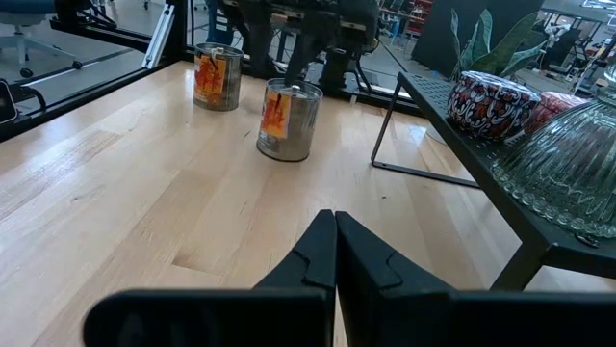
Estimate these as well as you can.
What is the real-world size of the orange tag @ (274, 124) at its longest in inches? A rough figure will do. Format: JSON -> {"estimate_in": 2}
What's the depth to the orange tag @ (274, 124) in inches? A rough figure will do. Format: JSON -> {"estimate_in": 15}
